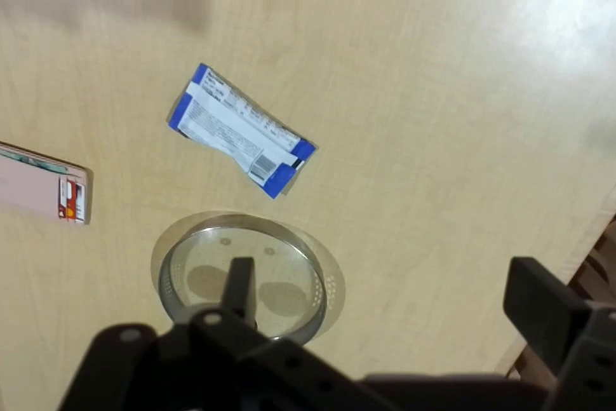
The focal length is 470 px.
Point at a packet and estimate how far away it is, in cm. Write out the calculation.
Pixel: (241, 130)
Opposite edges: (183, 92), (299, 172)
Size in the image = √((299 − 183)² + (172 − 92)²) = 141 px
Actual size ≈ 14.0 cm
Depth = focal length × actual size / size in the image = 470 × 14.0 / 141 = 46.7 cm
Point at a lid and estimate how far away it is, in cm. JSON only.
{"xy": [293, 286], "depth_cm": 58.1}
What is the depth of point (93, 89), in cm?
47.9
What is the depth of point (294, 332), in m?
0.621
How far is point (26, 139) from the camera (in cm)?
51.8
